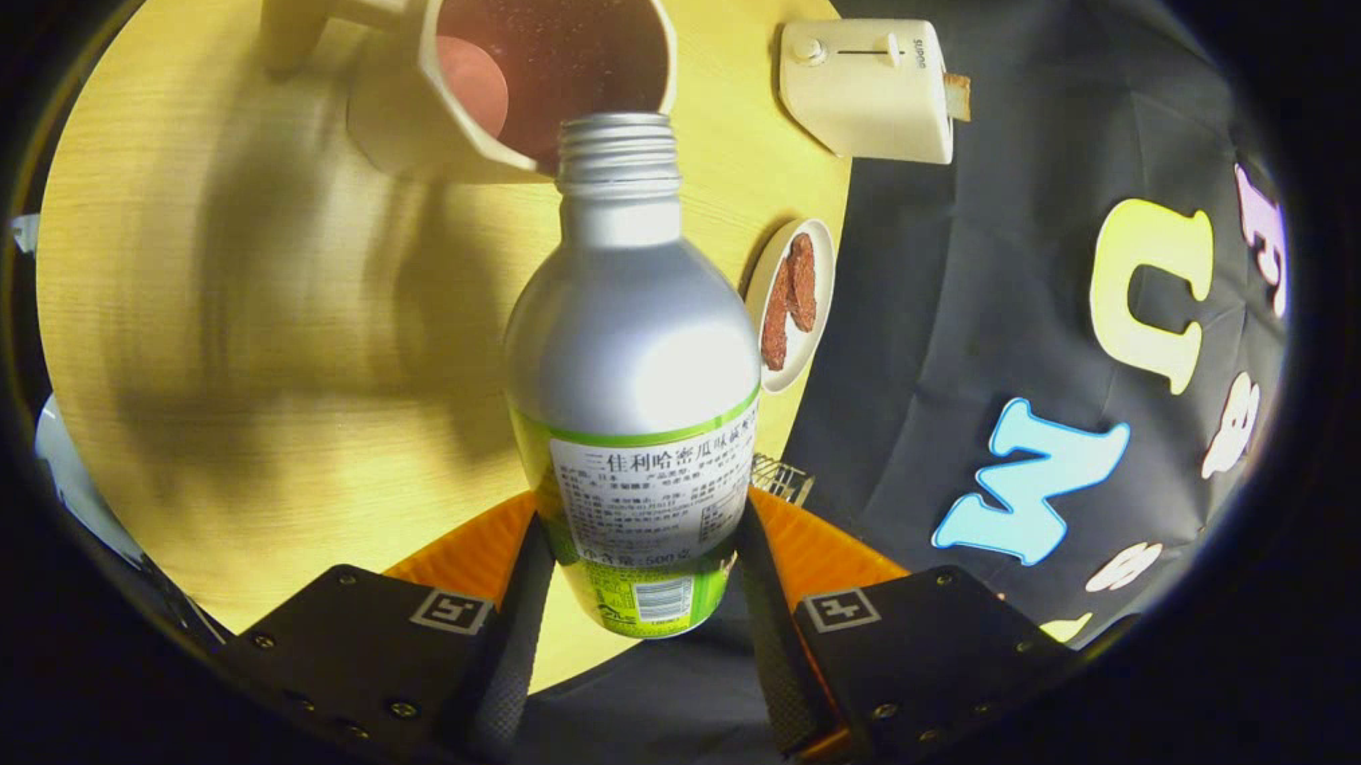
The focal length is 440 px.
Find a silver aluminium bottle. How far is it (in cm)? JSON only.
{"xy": [634, 356], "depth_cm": 8.1}
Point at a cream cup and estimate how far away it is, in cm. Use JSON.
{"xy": [529, 54], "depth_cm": 15.8}
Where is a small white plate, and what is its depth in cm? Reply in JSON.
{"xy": [791, 302], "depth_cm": 45.1}
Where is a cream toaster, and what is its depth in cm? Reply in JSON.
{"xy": [871, 87], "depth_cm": 30.4}
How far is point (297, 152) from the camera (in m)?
0.141
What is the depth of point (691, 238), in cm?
34.3
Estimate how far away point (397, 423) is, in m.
0.205
